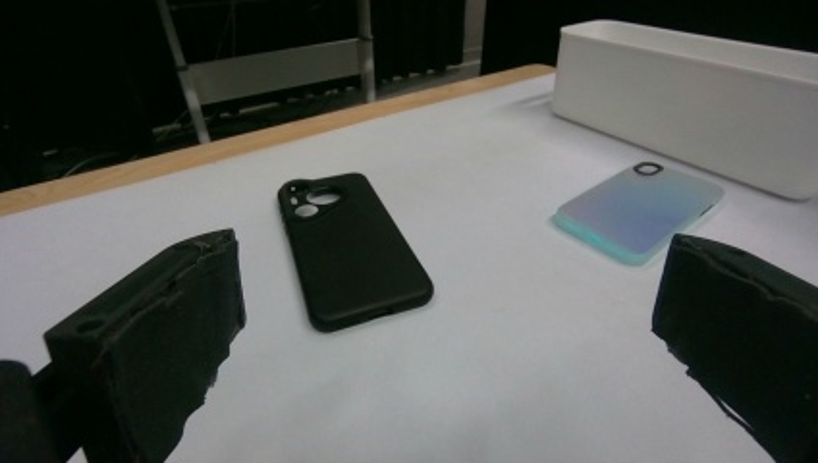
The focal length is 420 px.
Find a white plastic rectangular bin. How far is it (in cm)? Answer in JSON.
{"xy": [708, 99], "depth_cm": 36.5}
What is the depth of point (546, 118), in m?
0.498
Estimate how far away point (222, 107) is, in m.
2.038
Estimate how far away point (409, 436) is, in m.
0.193
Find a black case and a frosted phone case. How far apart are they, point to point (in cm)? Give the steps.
Black case: pixel (361, 274), depth ≈ 26.6 cm
Frosted phone case: pixel (626, 217), depth ≈ 32.1 cm
Gap in the image plane ≈ 20.1 cm
Depth gap = 32.1 - 26.6 = 5.5 cm
Distance = √(gap in the image plane² + depth gap²) = √(20.1² + 5.5²) = 20.8 cm
